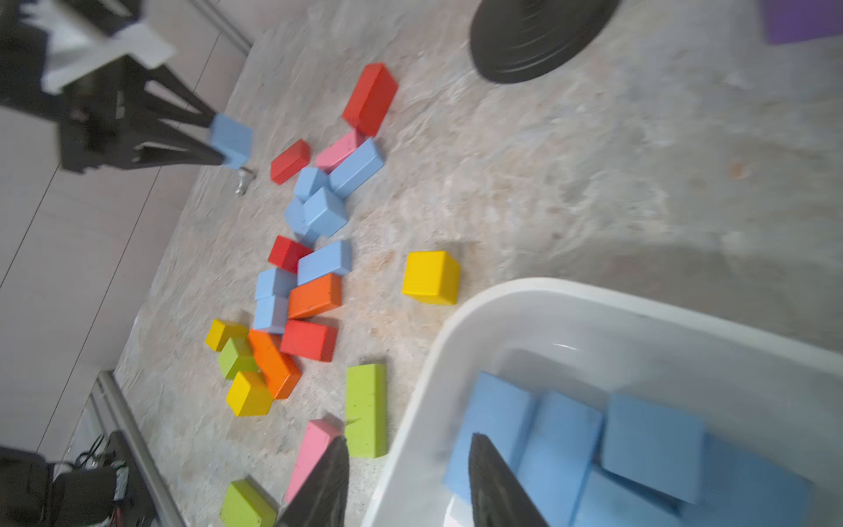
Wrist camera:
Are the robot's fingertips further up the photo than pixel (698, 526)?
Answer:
yes
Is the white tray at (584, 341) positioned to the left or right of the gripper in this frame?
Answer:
right
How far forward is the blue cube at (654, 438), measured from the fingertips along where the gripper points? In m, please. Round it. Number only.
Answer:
0.02
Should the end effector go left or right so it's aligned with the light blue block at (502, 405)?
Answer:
right
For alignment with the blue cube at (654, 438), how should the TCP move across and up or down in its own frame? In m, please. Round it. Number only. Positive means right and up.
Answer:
[0.10, -0.02]
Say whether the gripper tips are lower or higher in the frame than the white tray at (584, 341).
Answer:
lower
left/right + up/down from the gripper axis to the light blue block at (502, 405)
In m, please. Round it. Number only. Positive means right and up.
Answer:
[0.05, -0.04]
